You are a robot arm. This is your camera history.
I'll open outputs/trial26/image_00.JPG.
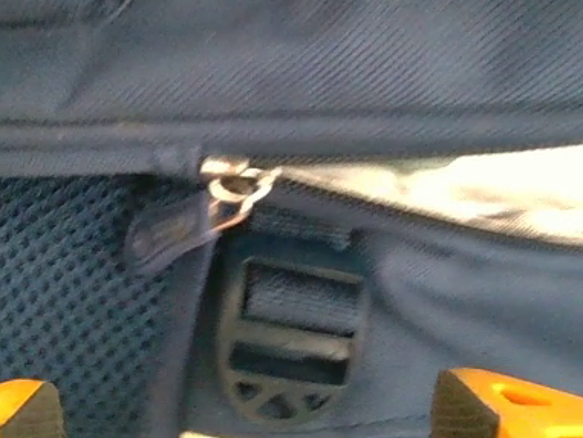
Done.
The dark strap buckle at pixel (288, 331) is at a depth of 13.9cm.
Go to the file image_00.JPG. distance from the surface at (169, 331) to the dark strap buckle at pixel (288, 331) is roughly 2.9cm
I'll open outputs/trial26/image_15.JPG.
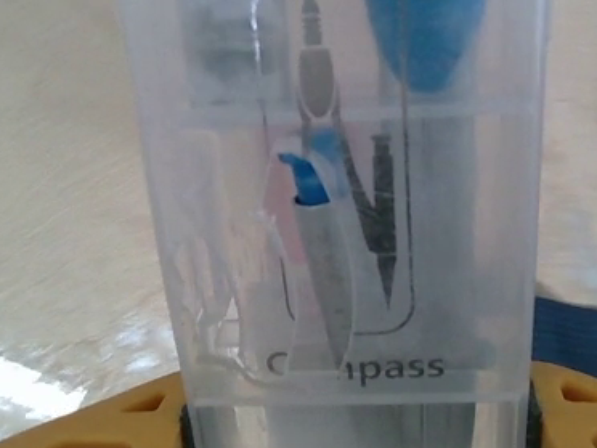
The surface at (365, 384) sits 7.9cm from the camera.
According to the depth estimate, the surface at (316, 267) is 7.5cm from the camera.
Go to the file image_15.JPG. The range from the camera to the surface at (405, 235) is 7.3cm.
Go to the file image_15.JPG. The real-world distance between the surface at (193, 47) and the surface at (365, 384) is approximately 4.5cm.
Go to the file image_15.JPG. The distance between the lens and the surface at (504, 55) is 6.5cm.
